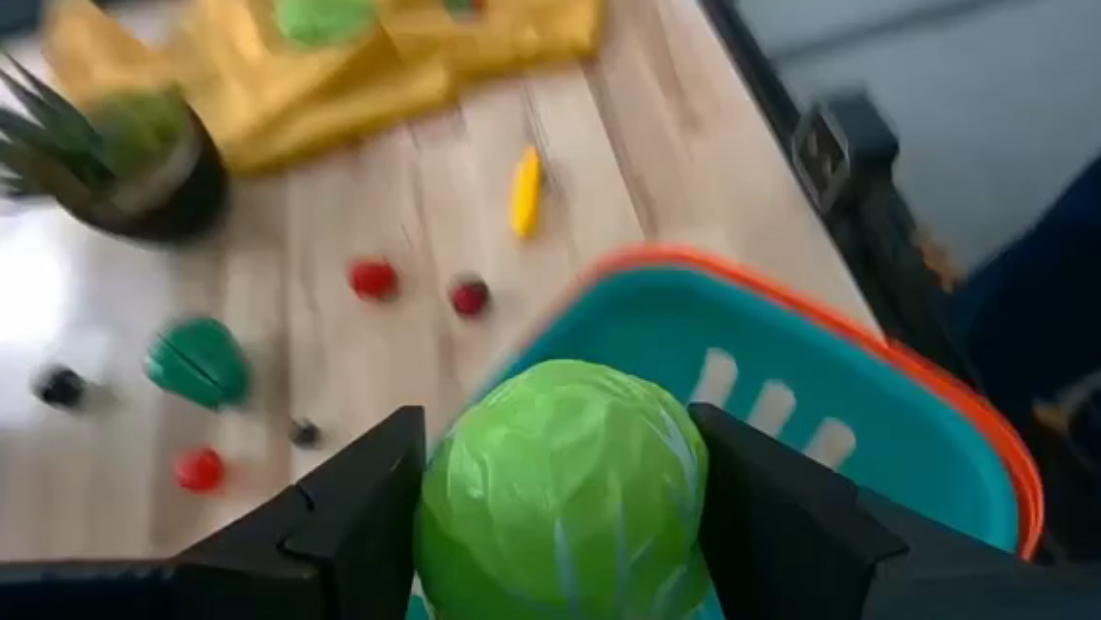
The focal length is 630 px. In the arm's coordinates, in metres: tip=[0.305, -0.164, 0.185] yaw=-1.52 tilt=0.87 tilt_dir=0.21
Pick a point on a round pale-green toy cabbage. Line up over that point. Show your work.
Round pale-green toy cabbage: at (561, 503)
Going straight down, the gripper lands at: (566, 439)
Offset right in the picture ~ 0.001 m
Offset up in the picture ~ -0.017 m
Picture right, in the arm's axes = (cos(yaw), sin(yaw)) = (cos(-1.52), sin(-1.52)) = (0.051, -0.999)
Picture up, in the arm's axes = (-sin(yaw), cos(yaw)) = (0.999, 0.051)
Move = offset right * picture right + offset up * picture up = 0.001 * (0.051, -0.999) + (-0.017) * (0.999, 0.051) = (-0.017, -0.002) m
Goal = tip + move = (0.305, -0.164) + (-0.017, -0.002) = (0.288, -0.166) m
Distance to move = sqrt((-0.017)**2 + (-0.002)**2) = 0.017 m
Lined up to begin with (within 0.02 m)? 0.017 < 0.02, so yes
